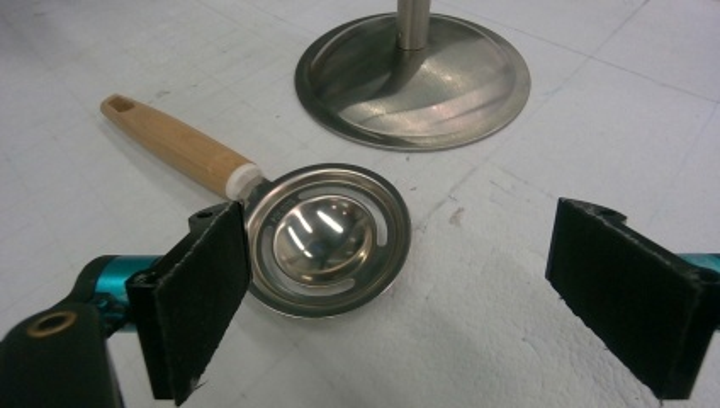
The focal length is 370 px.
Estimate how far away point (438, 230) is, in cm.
16.0
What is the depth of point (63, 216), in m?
0.177
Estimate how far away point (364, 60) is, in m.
0.235
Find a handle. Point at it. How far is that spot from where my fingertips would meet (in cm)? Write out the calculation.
Where the fingertips would meet: pixel (388, 225), depth: about 11.2 cm
Handle: pixel (223, 170), depth: about 16.7 cm
Forward = object depth - fingertip depth = 16.7 - 11.2 = 5.5 cm
Right of the fingertips: about -7.1 cm
Down from the fingertips: about -2.1 cm
Distance = sqrt(forward^2 + right^2 + down^2) = sqrt(5.5^2 + (-7.1)^2 + (-2.1)^2) = 9.2 cm
